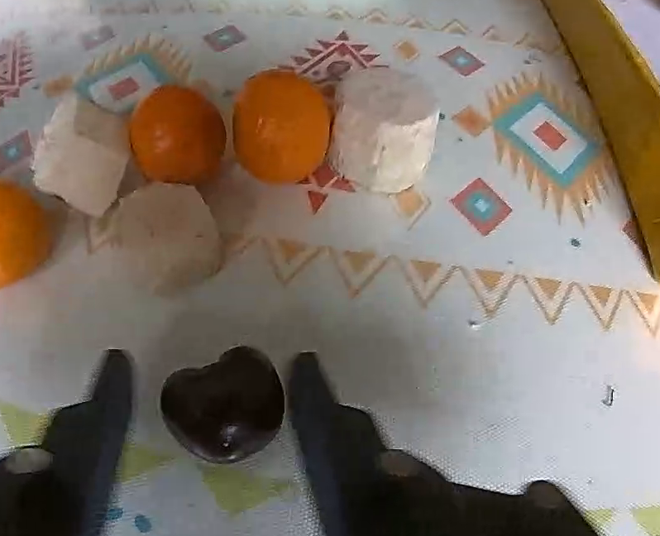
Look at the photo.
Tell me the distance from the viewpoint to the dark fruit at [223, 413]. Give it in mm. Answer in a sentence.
From where the picture was taken, the dark fruit at [223, 413] is about 105 millimeters away.

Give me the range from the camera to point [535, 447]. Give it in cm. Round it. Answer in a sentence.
The z-distance from the camera to point [535, 447] is 12 centimeters.

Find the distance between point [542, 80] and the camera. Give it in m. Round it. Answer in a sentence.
Seen from the camera, point [542, 80] lies at a depth of 0.21 meters.

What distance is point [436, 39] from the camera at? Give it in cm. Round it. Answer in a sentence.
Point [436, 39] lies at roughly 23 centimeters from the camera.

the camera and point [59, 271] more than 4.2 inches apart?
Yes.

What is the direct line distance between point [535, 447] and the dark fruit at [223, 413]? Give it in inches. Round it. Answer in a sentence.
The Euclidean distance from point [535, 447] to the dark fruit at [223, 413] measures 3 inches.

